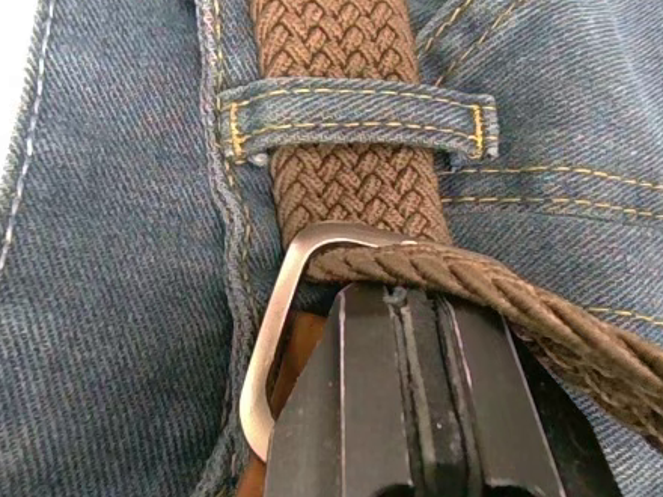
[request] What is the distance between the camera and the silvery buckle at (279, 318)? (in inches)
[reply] About 3.4 in from the camera.
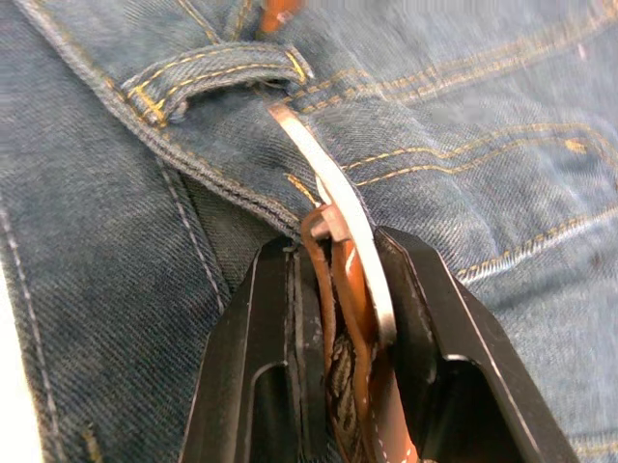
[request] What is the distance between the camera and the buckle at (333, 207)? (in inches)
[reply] About 2.9 in from the camera.
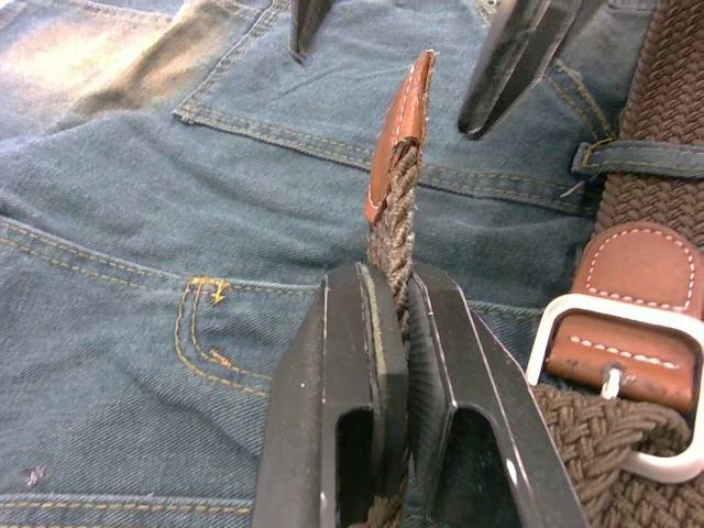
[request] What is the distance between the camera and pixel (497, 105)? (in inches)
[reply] About 4.3 in from the camera.
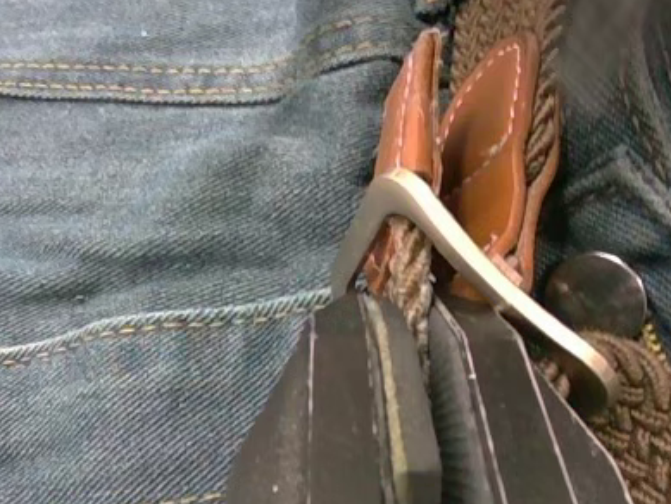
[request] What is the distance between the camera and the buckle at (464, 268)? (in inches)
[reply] About 3.3 in from the camera.
